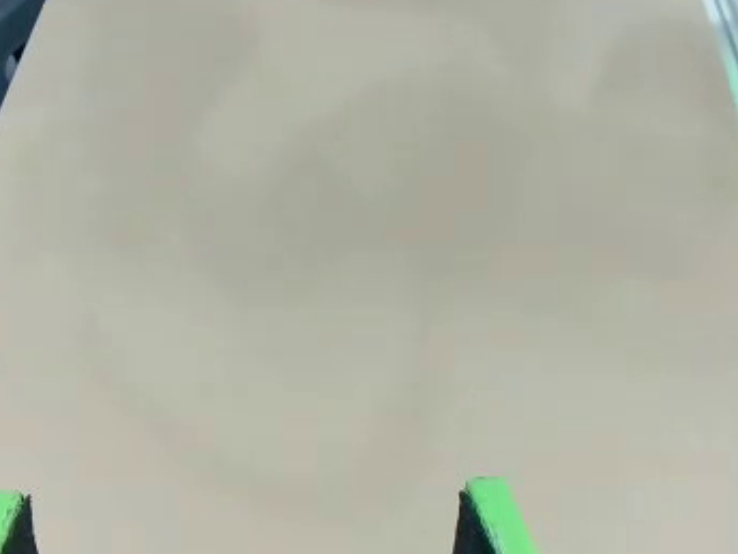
Along the camera's viewing axis, the point at (567, 525) is 16.9 in out.
For the point at (271, 159) versus the point at (305, 509), the deeper object is the point at (271, 159).
In camera coordinates, the point at (530, 127) has a depth of 22.2 in.
The distance between the lens and the point at (565, 11) is 24.7 in.
The vector from the point at (530, 127) to the point at (567, 525) has a length of 11.2 in.
Seen from the camera, the point at (172, 26) lies at a depth of 24.2 in.
The point at (198, 525) and the point at (305, 509) sit about 2.5 in from each other.
